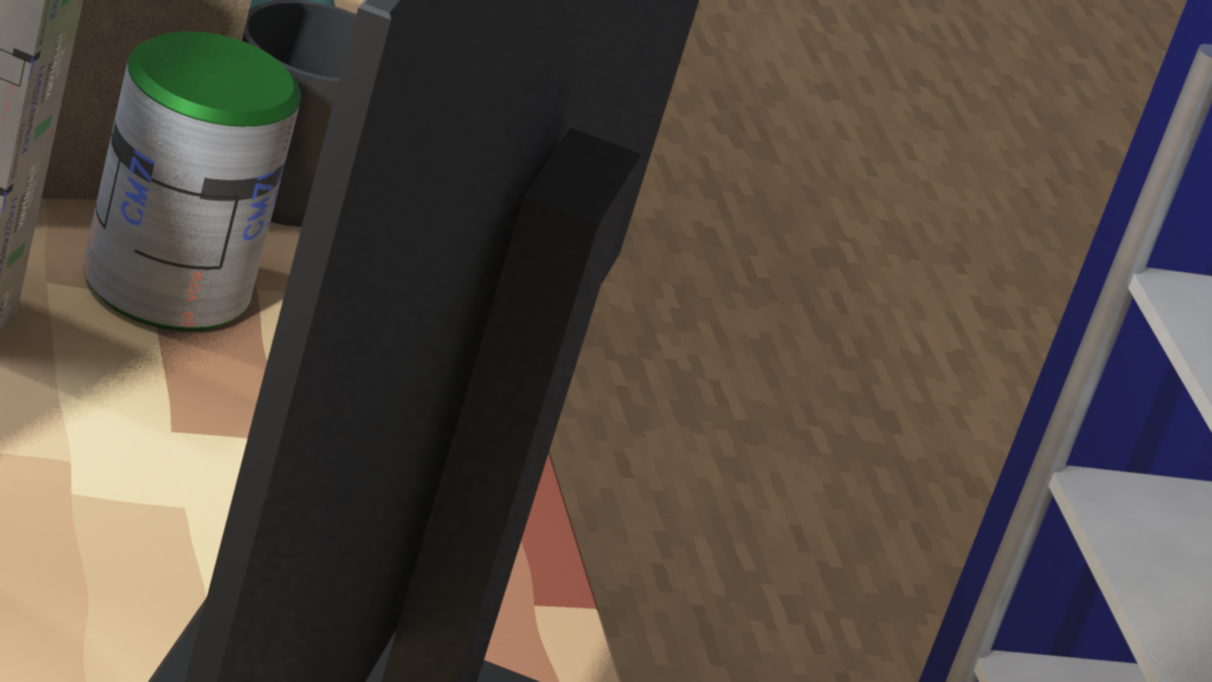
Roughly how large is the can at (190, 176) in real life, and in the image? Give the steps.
Actual size: about 12.7 cm
Endpoints: (153, 325), (225, 36)
Size in the image = sqrt((225 - 153)^2 + (325 - 36)^2) = 298 px
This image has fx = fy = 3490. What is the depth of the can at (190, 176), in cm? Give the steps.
Distance from the camera = focal length * actual size / size in the image = 3490 * 12.7 / 298 = 148.7 cm
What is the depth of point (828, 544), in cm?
325.7
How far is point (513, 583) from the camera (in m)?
1.406
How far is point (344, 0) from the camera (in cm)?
180.2
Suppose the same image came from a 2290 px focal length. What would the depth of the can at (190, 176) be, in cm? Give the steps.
Distance from the camera = focal length * actual size / size in the image = 2290 * 12.7 / 298 = 97.6 cm
